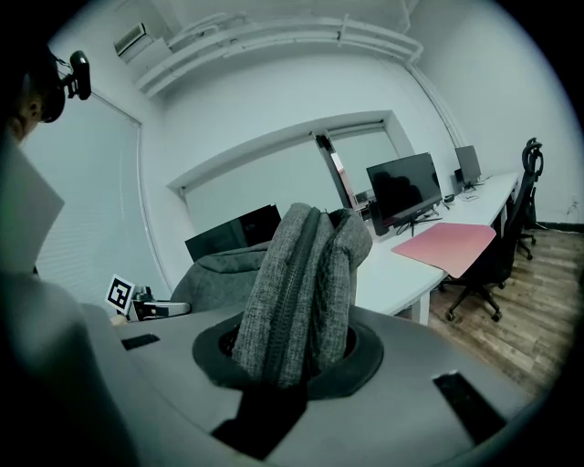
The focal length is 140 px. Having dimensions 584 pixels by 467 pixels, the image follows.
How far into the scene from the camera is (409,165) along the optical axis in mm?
656

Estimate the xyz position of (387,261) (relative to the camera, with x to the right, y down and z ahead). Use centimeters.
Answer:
(44.4, 13.9, 56.2)

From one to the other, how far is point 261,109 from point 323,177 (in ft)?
2.46

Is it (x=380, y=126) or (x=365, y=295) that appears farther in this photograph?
(x=380, y=126)

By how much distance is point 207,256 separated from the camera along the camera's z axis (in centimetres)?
33.0

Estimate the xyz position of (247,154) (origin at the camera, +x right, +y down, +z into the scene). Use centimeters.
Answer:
(-36.8, -64.0, 103.1)

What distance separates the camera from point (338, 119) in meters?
0.93

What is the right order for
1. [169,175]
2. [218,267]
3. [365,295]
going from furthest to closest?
[169,175] → [365,295] → [218,267]

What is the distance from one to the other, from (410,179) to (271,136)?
39.74 inches

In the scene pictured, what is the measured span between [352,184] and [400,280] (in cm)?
91.5

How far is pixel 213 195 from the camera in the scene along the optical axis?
3.449 ft

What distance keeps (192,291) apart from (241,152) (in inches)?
41.98

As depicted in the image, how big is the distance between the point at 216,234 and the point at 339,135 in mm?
1296

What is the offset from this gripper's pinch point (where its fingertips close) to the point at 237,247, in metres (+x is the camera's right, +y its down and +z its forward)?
(-0.297, 0.038, 0.634)

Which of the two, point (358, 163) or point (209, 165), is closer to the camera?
point (209, 165)

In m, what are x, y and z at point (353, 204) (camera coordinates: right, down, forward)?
(0.547, -0.238, 1.155)

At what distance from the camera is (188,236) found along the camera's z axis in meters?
1.01

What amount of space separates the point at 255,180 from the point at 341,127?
921 mm

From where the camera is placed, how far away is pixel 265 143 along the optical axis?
99.0cm

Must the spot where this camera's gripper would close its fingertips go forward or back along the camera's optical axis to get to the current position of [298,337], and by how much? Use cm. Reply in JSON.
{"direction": "back", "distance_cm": 4.7}

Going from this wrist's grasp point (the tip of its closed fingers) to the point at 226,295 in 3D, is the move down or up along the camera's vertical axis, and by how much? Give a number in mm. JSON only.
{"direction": "down", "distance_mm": 81}

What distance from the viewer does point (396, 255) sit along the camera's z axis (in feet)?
1.85

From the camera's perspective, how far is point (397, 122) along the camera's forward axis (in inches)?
35.42

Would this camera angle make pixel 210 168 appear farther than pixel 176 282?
Yes

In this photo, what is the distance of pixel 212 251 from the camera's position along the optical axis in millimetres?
734

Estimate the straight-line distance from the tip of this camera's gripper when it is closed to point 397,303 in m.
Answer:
0.41

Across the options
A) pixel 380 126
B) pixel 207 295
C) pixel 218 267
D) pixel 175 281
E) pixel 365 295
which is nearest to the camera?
pixel 207 295
